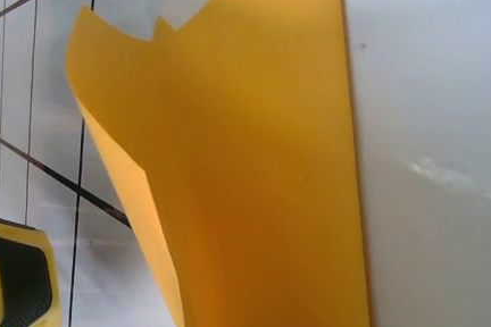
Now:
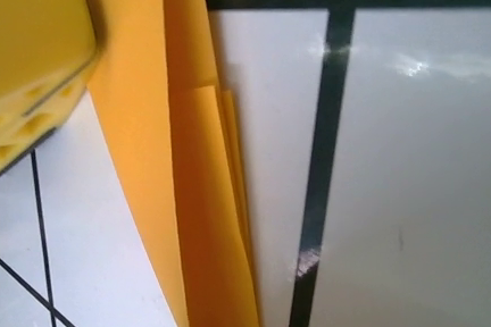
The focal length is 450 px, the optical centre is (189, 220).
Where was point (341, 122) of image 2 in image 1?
out of view
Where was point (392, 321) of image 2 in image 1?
out of view
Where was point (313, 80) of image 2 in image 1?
out of view
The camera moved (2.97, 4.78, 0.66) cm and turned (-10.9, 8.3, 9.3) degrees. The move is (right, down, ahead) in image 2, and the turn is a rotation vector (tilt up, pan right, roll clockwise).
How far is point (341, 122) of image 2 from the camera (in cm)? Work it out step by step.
In image 1: out of view, so can't triangulate
Depth ≈ 6.2 cm
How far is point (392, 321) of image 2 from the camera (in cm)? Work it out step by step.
In image 1: out of view, so can't triangulate
Depth ≈ 6.4 cm
